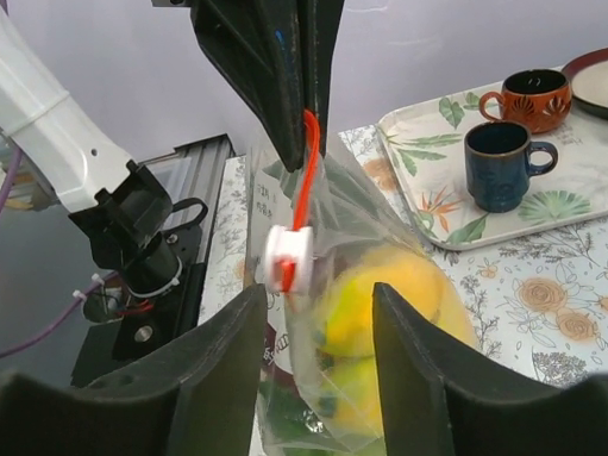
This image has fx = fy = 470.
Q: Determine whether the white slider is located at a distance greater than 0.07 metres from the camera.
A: Yes
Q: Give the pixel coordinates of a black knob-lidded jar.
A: No black knob-lidded jar visible
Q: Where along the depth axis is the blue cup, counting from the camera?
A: 0.445 metres
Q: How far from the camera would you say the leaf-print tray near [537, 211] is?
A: 0.479 metres
